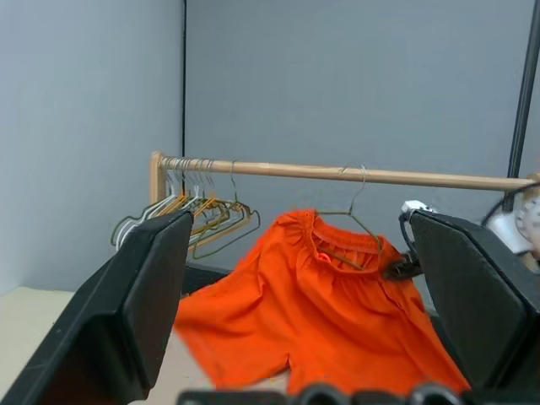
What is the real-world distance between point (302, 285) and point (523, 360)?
19.70 inches

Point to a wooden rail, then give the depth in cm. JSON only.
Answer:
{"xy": [337, 173], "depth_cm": 63.4}

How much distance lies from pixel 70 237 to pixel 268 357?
67.8 centimetres

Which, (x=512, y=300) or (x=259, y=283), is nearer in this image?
(x=512, y=300)

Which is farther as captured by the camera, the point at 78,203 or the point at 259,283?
the point at 78,203

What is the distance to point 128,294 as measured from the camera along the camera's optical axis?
0.212ft

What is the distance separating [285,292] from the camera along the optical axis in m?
0.566

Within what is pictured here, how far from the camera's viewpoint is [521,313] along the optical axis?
6.1cm

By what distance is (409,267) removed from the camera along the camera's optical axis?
1.576 ft

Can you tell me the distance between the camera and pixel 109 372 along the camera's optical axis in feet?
0.221

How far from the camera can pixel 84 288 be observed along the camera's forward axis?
6.7 cm

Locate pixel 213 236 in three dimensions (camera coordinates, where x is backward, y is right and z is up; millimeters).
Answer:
(-749, -121, -75)

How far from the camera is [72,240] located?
0.907m

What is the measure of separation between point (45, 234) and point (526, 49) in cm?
149.6

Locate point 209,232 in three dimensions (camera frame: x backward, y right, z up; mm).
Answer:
(-753, -130, -65)

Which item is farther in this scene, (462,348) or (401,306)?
(401,306)

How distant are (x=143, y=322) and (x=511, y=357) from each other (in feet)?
0.246

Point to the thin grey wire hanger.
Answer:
(350, 213)

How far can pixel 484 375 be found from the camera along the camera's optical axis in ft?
0.236
